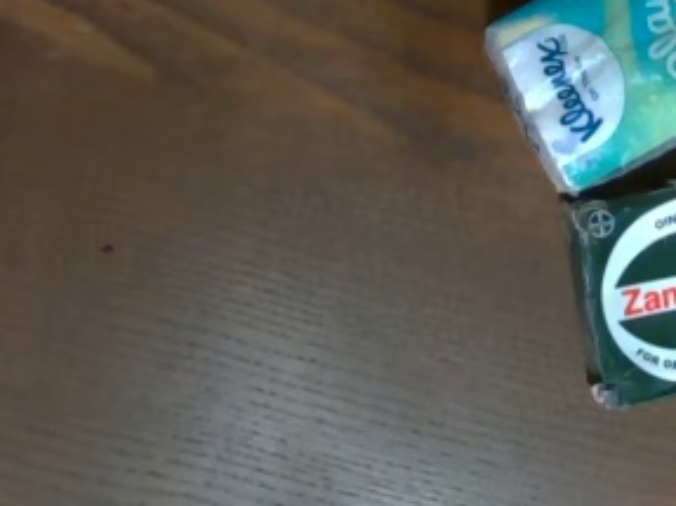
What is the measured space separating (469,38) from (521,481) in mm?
145

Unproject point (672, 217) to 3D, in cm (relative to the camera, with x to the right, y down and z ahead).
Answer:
(9.6, -1.1, 20.8)

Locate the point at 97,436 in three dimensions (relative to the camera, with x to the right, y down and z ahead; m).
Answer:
(-0.078, 0.062, 0.268)

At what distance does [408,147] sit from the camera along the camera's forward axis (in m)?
0.241

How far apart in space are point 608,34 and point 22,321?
0.201m

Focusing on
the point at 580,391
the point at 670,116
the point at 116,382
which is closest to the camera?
the point at 670,116

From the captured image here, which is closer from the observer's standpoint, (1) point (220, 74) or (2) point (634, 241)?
(2) point (634, 241)

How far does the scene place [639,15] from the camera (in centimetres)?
19.5

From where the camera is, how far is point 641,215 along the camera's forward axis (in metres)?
0.209

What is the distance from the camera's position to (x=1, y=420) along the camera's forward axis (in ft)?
0.893

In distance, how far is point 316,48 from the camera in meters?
0.241

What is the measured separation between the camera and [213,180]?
0.251 metres

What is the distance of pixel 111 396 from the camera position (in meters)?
0.265

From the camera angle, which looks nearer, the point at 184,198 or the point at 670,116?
the point at 670,116

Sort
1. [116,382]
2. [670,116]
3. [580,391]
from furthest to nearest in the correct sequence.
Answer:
1. [116,382]
2. [580,391]
3. [670,116]

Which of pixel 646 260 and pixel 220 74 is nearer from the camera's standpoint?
pixel 646 260

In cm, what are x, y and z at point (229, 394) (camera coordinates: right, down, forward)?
(-3.5, 4.7, 26.0)

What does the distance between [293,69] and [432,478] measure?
13.9cm

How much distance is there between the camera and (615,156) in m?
0.204

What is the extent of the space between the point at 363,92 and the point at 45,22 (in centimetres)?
9.7

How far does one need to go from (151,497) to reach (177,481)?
0.036ft

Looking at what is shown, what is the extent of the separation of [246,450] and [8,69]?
0.139m

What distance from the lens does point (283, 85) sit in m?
0.244
